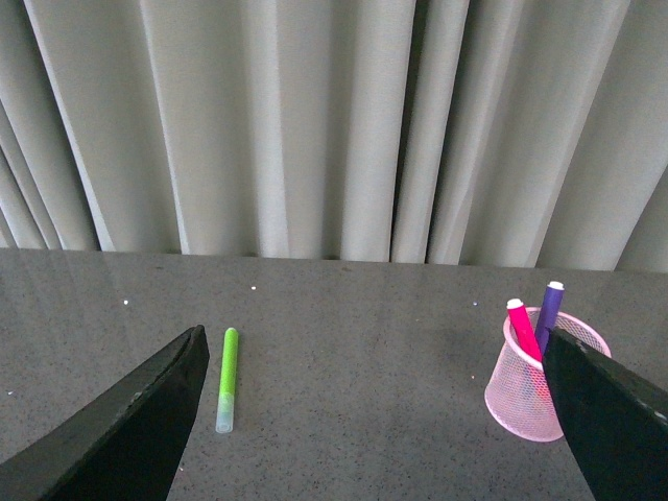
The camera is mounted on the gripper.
need to line the fingers up with the pink pen at (520, 323), which way, left or right?
Answer: right
Q: fingertip offset to the green pen at (228, 371) in gripper frame?
Answer: left by 12.0 cm, down by 25.6 cm and forward by 24.3 cm
Please estimate how far the pink pen at (520, 323) lies ahead of the gripper tips along its pointing axis.
Answer: 21.0 cm
